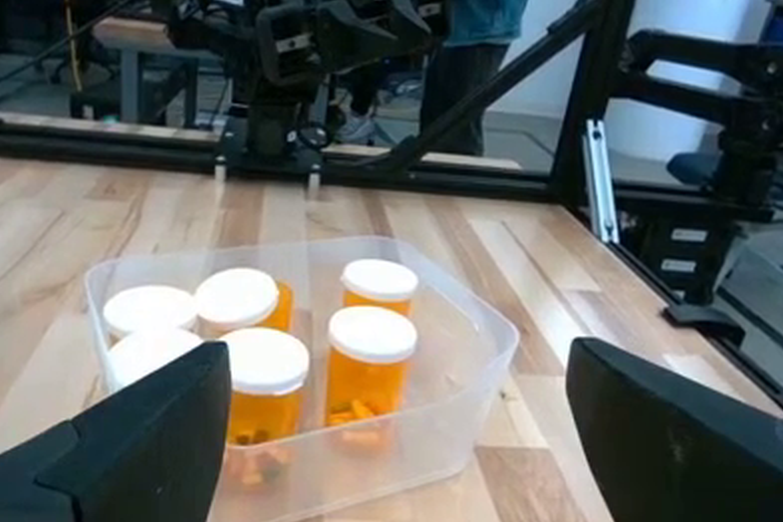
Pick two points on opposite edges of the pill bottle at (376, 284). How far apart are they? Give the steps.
Real span ≈ 4.6 cm
Edge pixels: (341, 279), (416, 291)
Span in pixels = √((416 − 341)² + (291 − 279)²) = 76 px
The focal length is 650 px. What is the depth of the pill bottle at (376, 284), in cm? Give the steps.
Depth = focal length × real span / span in pixels = 650 × 4.6 / 76 = 39.3 cm
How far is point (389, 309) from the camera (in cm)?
38.4
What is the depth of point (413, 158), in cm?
78.6
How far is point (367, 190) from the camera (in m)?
0.78
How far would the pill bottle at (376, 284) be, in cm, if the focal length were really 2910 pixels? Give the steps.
Depth = focal length × real span / span in pixels = 2910 × 4.6 / 76 = 176.1 cm
